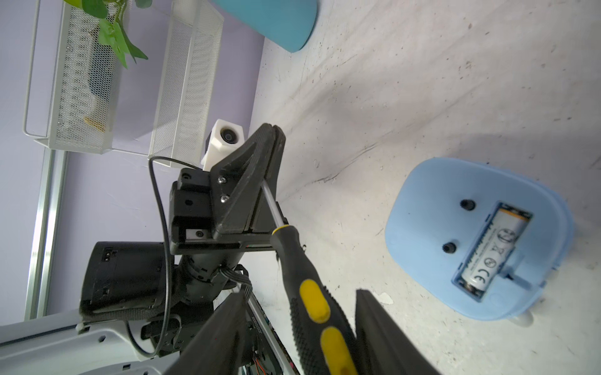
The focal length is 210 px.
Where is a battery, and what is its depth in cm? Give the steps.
Location: (490, 250)
Opposite edges: (468, 292), (516, 207)
Apparent size = sqrt((516 - 468)^2 + (292 - 207)^2) = 98 px
True size ≈ 5.7 cm
Depth = focal length * true size / apparent size = 210 * 5.7 / 98 = 12.2 cm
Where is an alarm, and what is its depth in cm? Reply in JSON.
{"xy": [432, 233], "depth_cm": 15.4}
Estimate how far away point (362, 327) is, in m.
0.080
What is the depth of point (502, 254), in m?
0.125
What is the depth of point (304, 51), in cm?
41.4
